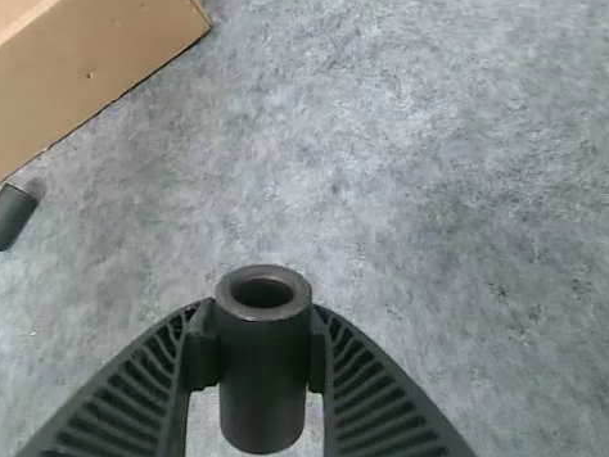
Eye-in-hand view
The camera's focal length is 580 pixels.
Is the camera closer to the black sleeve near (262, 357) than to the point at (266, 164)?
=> Yep.
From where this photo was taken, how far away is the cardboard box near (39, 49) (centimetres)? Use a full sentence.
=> From the lens, the cardboard box near (39, 49) is about 27.8 centimeters away.
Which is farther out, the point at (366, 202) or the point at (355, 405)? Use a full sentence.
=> Between the point at (366, 202) and the point at (355, 405), the more distant from the lens is the point at (366, 202).
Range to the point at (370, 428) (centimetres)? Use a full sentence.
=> From the lens, the point at (370, 428) is about 9.2 centimeters away.
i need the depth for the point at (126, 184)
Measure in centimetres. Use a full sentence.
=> The z-distance from the camera to the point at (126, 184) is 30.1 centimeters.
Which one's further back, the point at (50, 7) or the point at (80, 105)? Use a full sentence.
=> From the camera's viewpoint, the farther of the point at (50, 7) and the point at (80, 105) is the point at (80, 105).
